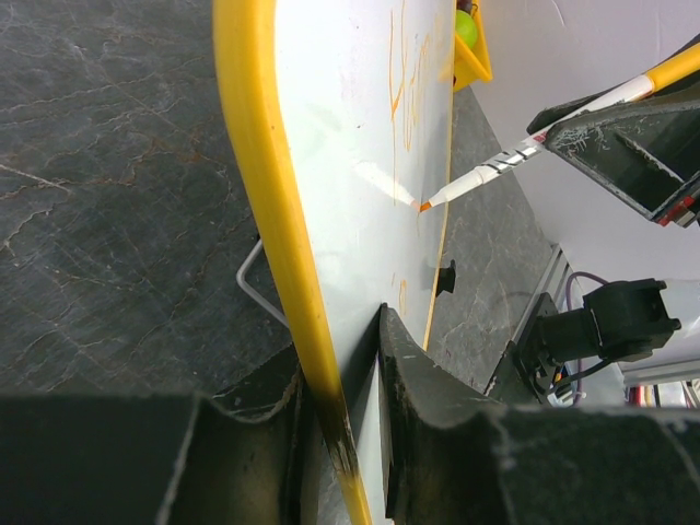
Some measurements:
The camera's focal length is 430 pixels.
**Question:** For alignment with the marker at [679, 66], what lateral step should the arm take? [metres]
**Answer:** 0.165 m right

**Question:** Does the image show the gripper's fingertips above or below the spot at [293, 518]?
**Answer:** above

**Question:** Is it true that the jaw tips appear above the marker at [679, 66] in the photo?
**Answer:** no

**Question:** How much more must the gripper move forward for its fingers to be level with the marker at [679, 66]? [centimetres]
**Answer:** 13.1 cm

